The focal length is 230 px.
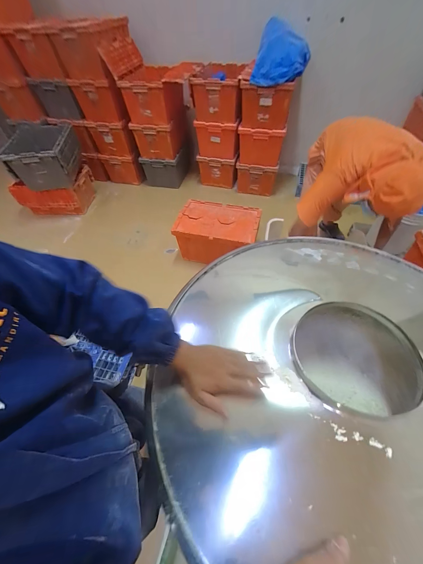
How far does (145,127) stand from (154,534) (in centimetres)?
280.8

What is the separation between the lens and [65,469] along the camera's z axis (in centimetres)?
15.8

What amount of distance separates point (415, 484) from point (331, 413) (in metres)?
0.127

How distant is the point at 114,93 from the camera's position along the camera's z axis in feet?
6.637

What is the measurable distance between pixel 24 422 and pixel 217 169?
2860mm

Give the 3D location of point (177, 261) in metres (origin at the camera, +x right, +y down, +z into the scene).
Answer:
(-0.308, -0.184, 2.054)

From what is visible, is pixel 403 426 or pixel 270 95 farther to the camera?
pixel 270 95

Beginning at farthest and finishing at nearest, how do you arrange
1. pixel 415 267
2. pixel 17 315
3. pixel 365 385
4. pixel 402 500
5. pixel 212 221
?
pixel 212 221
pixel 415 267
pixel 365 385
pixel 402 500
pixel 17 315

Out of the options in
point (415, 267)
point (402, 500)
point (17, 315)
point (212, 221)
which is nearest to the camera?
point (17, 315)

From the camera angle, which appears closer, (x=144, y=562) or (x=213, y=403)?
(x=213, y=403)

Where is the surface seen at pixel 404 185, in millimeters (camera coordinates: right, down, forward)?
(662, -329, 777)

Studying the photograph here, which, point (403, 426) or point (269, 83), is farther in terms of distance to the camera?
point (269, 83)

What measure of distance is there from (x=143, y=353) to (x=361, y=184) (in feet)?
3.503

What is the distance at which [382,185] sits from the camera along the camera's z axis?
831mm

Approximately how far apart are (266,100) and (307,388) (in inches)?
97.79

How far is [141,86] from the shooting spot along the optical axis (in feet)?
6.349

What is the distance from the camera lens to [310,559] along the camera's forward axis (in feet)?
0.928

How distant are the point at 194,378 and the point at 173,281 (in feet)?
5.890

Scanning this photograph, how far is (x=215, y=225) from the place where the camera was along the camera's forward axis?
178.8 centimetres

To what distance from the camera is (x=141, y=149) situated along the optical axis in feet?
8.038

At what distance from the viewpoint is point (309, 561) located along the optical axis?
28.2cm

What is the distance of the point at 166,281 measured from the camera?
7.203 ft

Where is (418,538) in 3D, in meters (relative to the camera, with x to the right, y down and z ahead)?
(0.266, 0.330, 0.291)
